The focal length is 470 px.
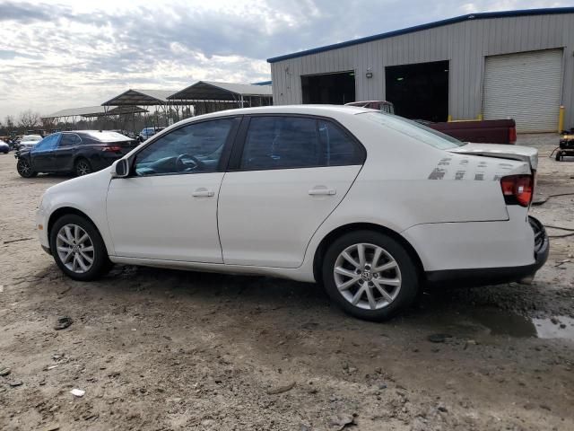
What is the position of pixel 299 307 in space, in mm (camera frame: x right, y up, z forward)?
(103, -784, 3994)

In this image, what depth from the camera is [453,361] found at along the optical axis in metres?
3.00

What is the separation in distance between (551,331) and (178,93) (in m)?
34.8

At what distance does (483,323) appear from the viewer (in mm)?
3492

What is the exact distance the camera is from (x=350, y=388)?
2775mm

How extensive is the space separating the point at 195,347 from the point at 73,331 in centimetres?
110

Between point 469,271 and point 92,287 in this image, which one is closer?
point 469,271

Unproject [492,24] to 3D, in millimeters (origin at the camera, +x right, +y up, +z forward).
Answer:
(9076, 8403, 20656)

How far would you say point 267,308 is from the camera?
4012 millimetres

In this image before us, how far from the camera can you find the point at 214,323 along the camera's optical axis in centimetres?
376

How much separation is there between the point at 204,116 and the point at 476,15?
20.5m

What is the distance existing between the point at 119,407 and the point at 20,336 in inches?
60.1

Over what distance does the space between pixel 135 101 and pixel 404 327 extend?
43338 mm

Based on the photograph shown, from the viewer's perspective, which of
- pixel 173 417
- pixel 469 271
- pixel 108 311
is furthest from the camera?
pixel 108 311

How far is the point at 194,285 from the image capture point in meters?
4.66

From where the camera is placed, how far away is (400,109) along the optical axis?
36094 millimetres

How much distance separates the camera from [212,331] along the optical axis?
3615mm

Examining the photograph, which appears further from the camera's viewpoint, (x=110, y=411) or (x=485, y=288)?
(x=485, y=288)

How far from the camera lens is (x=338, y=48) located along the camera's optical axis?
2536 centimetres

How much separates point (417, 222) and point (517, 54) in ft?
69.1

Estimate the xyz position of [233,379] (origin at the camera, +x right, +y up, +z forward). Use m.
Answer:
(-0.34, -1.03, 2.94)

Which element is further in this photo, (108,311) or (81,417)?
(108,311)

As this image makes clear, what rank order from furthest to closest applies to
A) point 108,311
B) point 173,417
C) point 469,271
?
1. point 108,311
2. point 469,271
3. point 173,417
